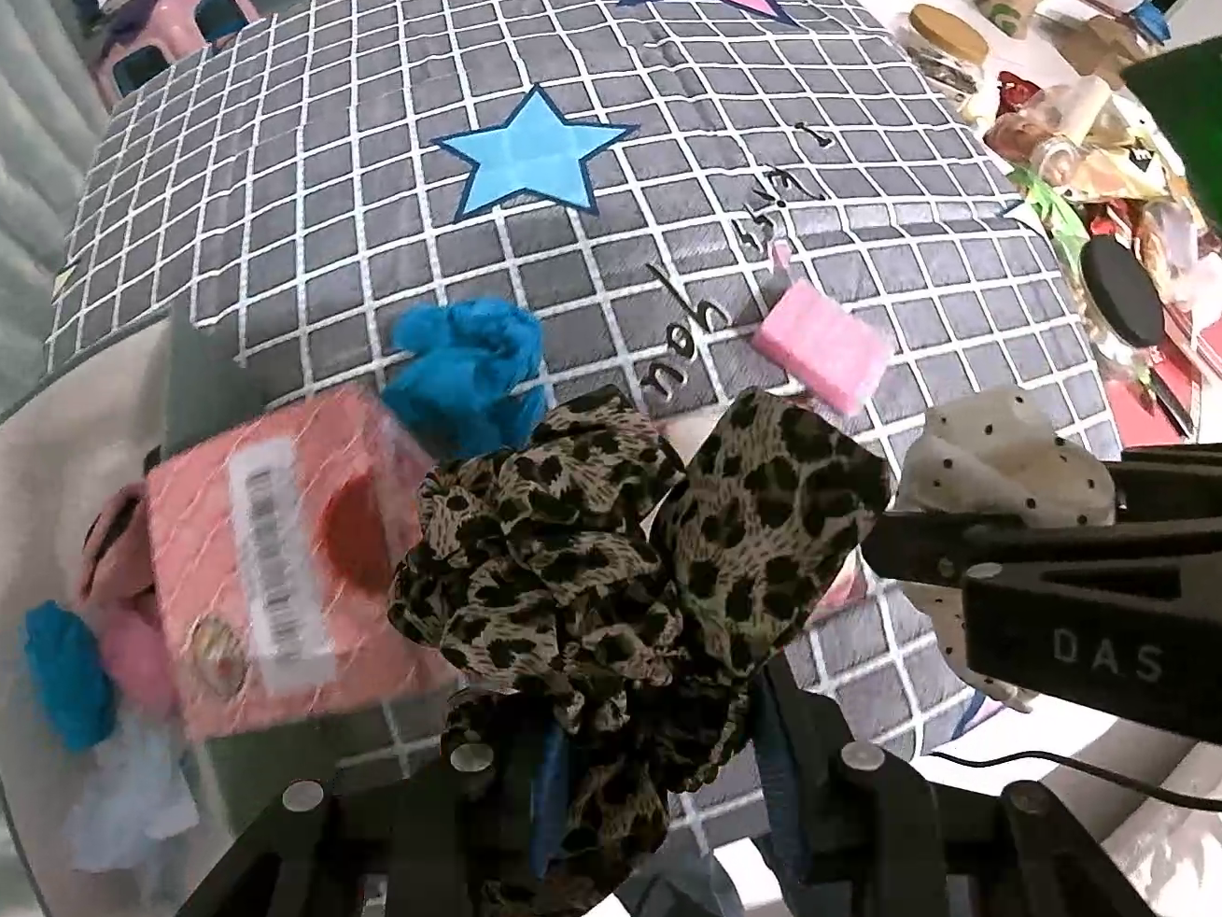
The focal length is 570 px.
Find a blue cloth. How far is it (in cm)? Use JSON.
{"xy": [470, 368], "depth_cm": 22.8}
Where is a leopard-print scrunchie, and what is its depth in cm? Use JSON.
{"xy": [624, 550], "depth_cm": 9.2}
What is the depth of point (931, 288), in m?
0.331
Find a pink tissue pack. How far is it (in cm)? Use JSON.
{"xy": [278, 578], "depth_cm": 11.4}
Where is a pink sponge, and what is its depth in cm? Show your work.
Position in the image: (820, 345)
Opposite edges: (772, 309), (876, 386)
Size in the image = √((876 - 772)² + (386 - 309)²) = 129 px
Physical size ≈ 6.8 cm
Depth = focal length · physical size / size in the image = 570 · 6.8 / 129 = 30.0 cm
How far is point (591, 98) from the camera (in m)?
0.326
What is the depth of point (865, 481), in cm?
9.0
